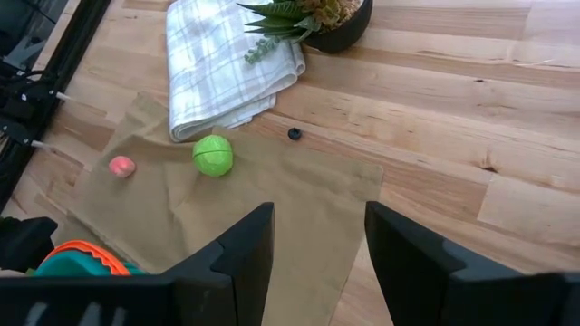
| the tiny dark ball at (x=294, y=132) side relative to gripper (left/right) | left |
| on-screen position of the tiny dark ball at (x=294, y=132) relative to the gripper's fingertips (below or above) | above |
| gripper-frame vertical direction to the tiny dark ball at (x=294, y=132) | down |
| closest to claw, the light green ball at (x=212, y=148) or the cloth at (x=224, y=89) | light green ball |
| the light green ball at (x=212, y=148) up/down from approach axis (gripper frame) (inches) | 2.1 down |
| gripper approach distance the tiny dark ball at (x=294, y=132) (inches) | 9.8 |
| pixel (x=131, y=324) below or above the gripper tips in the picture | below |
